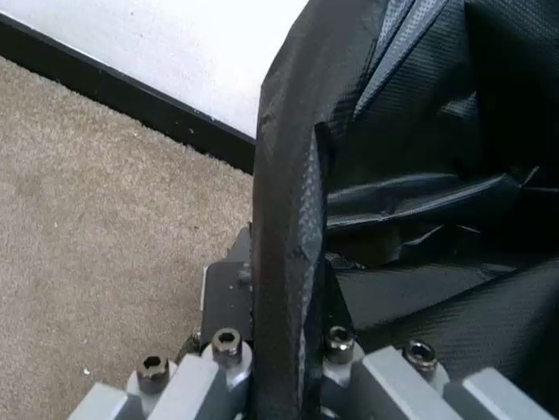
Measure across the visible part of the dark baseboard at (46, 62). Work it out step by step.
Real span ≈ 5.5 cm
Endpoints: (41, 75), (57, 41)
Apparent span = sqrt((57 - 41)^2 + (75 - 41)^2) = 38 px
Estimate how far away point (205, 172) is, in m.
0.623
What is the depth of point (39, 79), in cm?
57.0
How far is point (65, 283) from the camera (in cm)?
46.5
